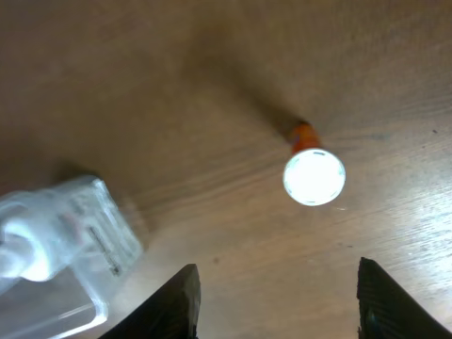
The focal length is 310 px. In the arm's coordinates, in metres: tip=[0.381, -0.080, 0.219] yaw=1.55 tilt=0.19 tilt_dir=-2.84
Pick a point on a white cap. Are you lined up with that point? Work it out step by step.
White cap: pixel (314, 170)
Where the gripper would land: (281, 148)
Error right in the image: about 0.022 m
Error up in the image: about 0.012 m, after correcting for the viewing angle (in raw pixels, the point is below the landing spot)
Image right, in the arm's axes = (cos(yaw), sin(yaw)) = (cos(1.55), sin(1.55)) = (0.021, 1.000)
Image up, in the arm's axes = (-sin(yaw), cos(yaw)) = (-1.000, 0.021)
Move = error right * image right + error up * image up = 0.022 * (0.021, 1.000) + 0.012 * (-1.000, 0.021) = (-0.012, 0.022) m
New position = tip + move = (0.381, -0.080) + (-0.012, 0.022) = (0.369, -0.058) m
Distance to move = sqrt((-0.012)^2 + 0.022^2) = 0.025 m
Lined up (within 0.02 m)? 0.025 >= 0.02, so no
